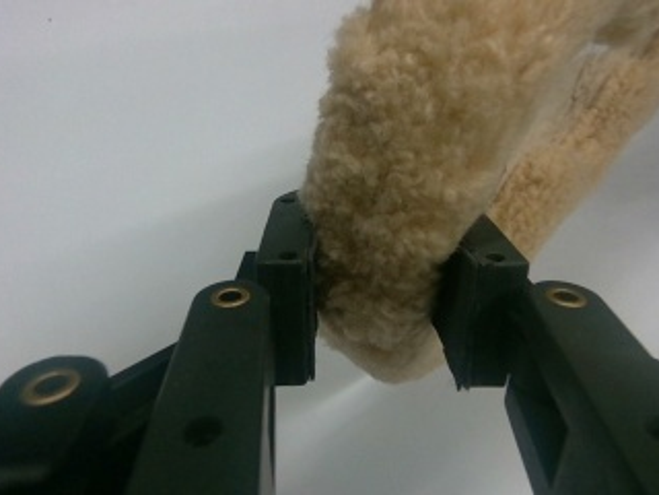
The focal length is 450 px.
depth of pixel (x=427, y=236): 8.9 cm
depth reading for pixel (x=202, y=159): 23.0 cm
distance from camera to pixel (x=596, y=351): 6.4 cm
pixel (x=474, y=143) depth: 8.4 cm
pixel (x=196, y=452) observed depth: 5.1 cm
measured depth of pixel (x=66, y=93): 23.8 cm
